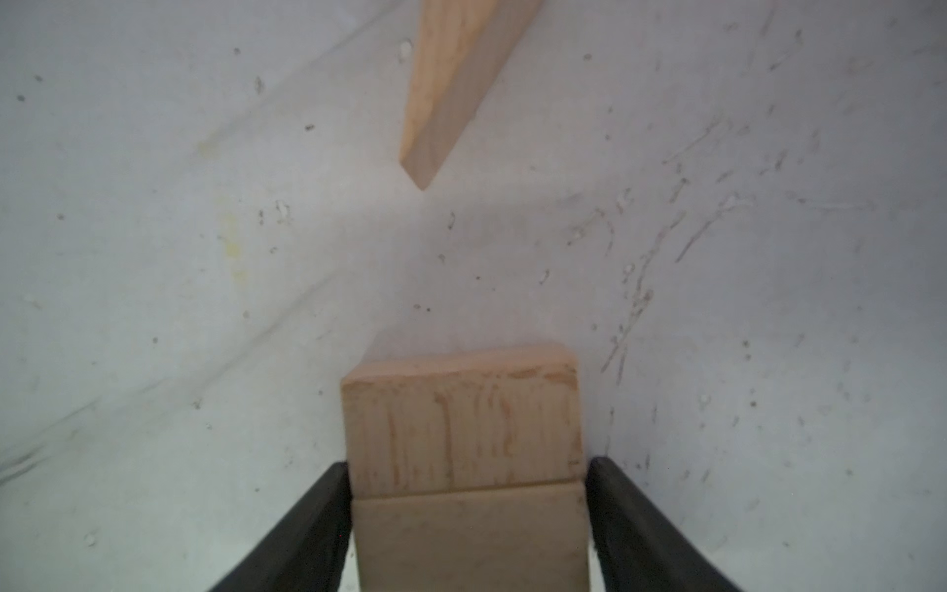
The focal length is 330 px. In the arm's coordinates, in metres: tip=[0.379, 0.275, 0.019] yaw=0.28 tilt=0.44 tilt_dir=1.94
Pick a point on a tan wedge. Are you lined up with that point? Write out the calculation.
Tan wedge: at (456, 87)
Spot straight below the gripper: (470, 480)
Offset right in the image ≈ -0.004 m
Offset up in the image ≈ 0.097 m
Image right, in the arm's axes = (cos(yaw), sin(yaw)) = (cos(0.28), sin(0.28)) = (0.961, 0.276)
Image up, in the arm's axes = (-sin(yaw), cos(yaw)) = (-0.276, 0.961)
Move = offset right · image right + offset up · image up = -0.004 · (0.961, 0.276) + 0.097 · (-0.276, 0.961) = (-0.031, 0.092) m
Target = tip + move = (0.379, 0.275) + (-0.031, 0.092) = (0.348, 0.367) m
Distance to move = √((-0.031)² + 0.092²) = 0.097 m
Lined up (within 0.02 m)? 0.097 ≥ 0.02, so no
